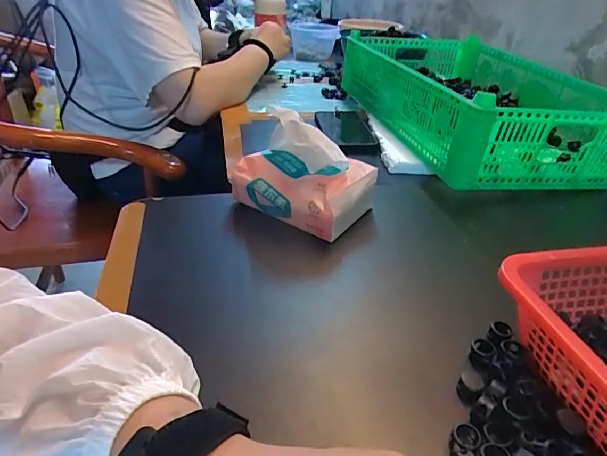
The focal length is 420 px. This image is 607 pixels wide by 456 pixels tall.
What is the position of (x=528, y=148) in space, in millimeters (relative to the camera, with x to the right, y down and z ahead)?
(271, -95, 504)

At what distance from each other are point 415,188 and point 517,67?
1.311 ft

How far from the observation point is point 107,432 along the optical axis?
0.185m

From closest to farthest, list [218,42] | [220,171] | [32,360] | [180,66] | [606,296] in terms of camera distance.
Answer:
1. [32,360]
2. [606,296]
3. [180,66]
4. [220,171]
5. [218,42]

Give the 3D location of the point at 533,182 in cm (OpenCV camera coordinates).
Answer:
(29.3, -5.7, 53.3)

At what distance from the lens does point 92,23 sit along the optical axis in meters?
0.695

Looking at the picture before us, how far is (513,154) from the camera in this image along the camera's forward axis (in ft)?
1.645

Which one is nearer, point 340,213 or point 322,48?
point 340,213

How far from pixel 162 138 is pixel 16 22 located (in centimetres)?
160.7

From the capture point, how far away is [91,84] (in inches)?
30.36

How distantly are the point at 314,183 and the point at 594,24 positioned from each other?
23.10 inches

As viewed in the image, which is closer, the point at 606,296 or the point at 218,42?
the point at 606,296

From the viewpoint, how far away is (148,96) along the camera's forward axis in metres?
0.757

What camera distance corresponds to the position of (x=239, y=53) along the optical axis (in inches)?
31.09

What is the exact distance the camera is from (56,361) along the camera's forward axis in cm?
22.4

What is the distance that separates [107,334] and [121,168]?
2.320 ft

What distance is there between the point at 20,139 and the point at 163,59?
0.881 feet

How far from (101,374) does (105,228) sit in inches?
36.18

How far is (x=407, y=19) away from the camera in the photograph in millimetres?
1256

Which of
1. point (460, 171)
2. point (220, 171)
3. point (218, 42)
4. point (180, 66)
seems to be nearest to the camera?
point (460, 171)

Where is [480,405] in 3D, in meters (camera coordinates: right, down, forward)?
(0.111, 0.111, 0.261)

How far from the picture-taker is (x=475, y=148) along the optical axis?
0.486m

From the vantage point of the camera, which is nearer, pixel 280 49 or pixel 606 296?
pixel 606 296
